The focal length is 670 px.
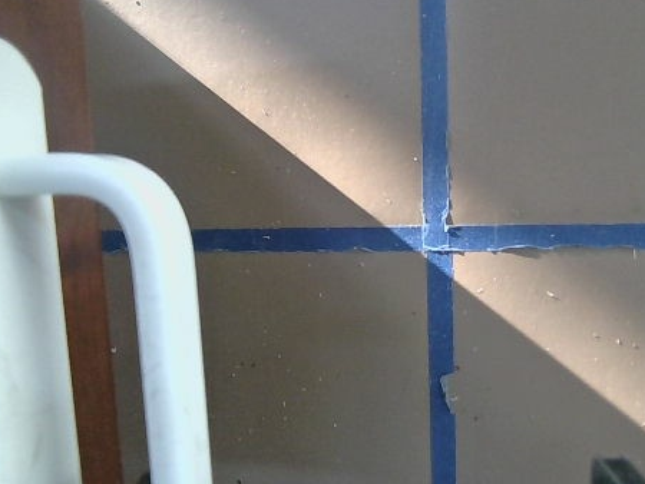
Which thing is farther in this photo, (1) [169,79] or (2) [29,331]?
(1) [169,79]

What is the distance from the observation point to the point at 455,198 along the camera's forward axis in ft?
0.83

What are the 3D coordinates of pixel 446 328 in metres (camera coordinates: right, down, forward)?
(0.048, 0.034, 0.259)

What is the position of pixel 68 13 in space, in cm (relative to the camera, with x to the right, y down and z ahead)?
(-5.8, -5.2, 15.3)

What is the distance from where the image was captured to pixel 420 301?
0.854 ft

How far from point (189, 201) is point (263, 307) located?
53 millimetres

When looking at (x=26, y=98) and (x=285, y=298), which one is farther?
(x=285, y=298)

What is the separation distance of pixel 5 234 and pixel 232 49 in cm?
16.0

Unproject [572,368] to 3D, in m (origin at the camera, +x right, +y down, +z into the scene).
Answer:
(0.095, 0.048, 0.251)

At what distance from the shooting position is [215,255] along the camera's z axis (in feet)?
0.91

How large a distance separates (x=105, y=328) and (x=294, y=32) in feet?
0.48

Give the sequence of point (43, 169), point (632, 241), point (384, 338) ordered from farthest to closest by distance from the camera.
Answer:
point (384, 338) → point (632, 241) → point (43, 169)

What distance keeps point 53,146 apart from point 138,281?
51 millimetres

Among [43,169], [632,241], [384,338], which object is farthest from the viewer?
[384,338]

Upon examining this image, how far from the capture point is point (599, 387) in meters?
0.25

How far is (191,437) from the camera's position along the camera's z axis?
0.12 metres

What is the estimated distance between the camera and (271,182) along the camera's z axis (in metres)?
0.27

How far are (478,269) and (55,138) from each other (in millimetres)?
162

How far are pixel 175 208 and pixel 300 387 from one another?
0.17 m

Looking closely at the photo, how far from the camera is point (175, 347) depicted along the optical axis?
4.67 inches

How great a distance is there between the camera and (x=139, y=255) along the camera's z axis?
11.8cm

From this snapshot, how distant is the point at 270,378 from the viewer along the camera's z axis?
0.28 meters

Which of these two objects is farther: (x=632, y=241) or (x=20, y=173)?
(x=632, y=241)
